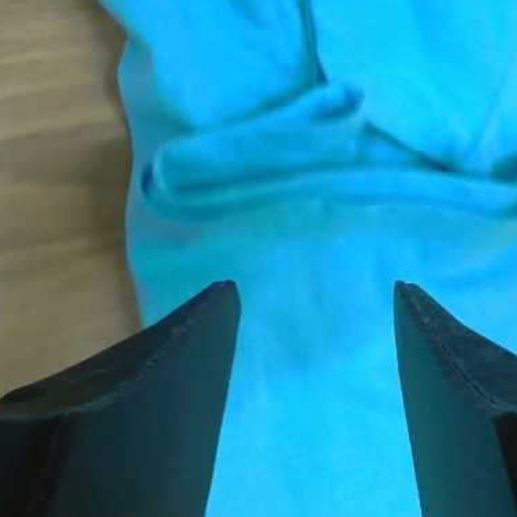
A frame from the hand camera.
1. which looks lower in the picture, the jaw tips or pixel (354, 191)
the jaw tips
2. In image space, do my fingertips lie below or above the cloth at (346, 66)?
below
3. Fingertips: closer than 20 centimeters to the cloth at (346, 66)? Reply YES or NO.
YES
